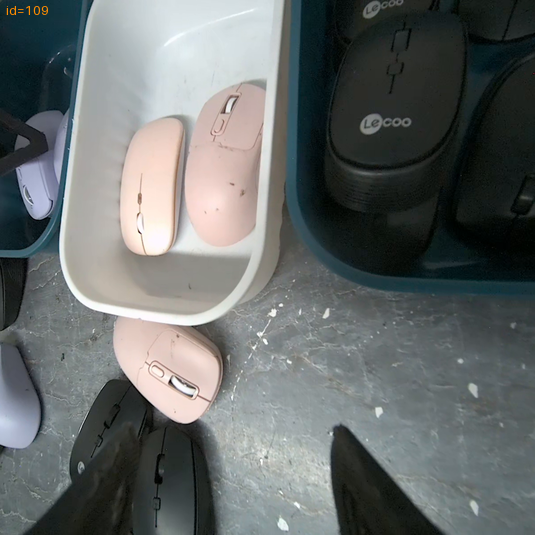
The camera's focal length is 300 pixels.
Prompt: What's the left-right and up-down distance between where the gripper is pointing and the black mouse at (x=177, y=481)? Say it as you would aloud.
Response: Four centimetres left, thirteen centimetres down.

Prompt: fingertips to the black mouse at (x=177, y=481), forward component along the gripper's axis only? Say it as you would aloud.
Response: Six centimetres.

